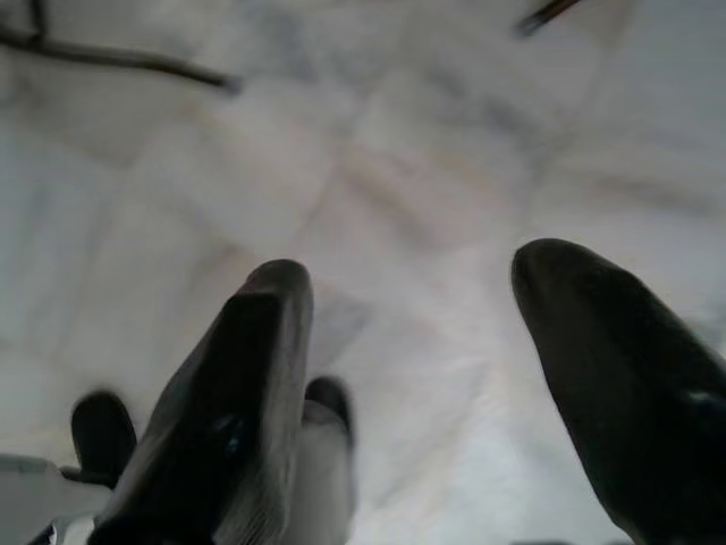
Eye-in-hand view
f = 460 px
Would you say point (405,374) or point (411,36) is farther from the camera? Point (411,36).
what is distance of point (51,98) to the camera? 82.2 cm.
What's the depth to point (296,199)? 66.7 cm.
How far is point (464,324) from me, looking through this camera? 63.1 cm.
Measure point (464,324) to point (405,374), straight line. 10.6 cm.
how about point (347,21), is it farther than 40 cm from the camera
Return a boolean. True
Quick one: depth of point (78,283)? 68.3 cm.
